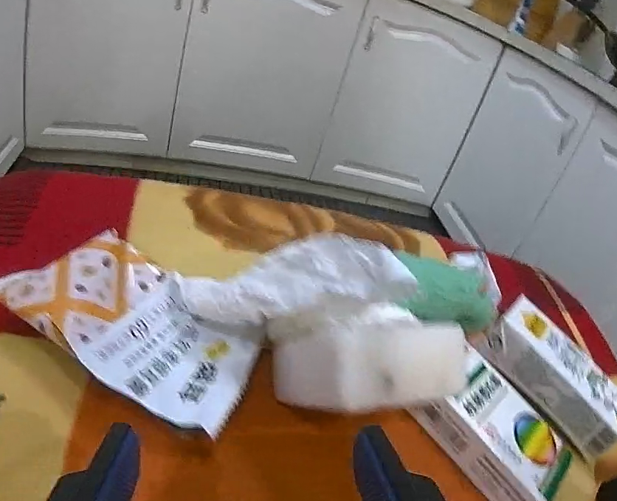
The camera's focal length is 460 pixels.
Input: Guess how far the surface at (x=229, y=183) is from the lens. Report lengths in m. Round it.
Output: 1.4 m.
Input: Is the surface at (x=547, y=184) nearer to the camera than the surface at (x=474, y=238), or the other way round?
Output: The surface at (x=547, y=184).
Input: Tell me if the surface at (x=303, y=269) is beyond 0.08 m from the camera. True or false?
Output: True.
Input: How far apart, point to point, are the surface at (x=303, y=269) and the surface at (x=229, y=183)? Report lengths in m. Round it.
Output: 1.3 m.
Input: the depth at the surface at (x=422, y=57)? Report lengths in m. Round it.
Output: 1.3 m.
